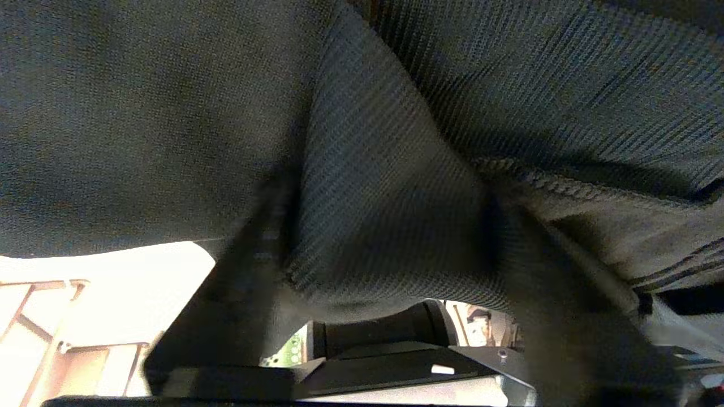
depth to the point at (620,211): 14.2 cm
nearer item, the point at (487,383) vs the point at (334,332): The point at (487,383)
foreground pick, the point at (452,353) vs the point at (218,226): The point at (218,226)
the point at (651,190) z distance from camera: 13.0 cm
est. distance the point at (471,371) to the point at (334,332): 15.0 cm
the point at (471,371) depth from viewpoint: 34.5 cm
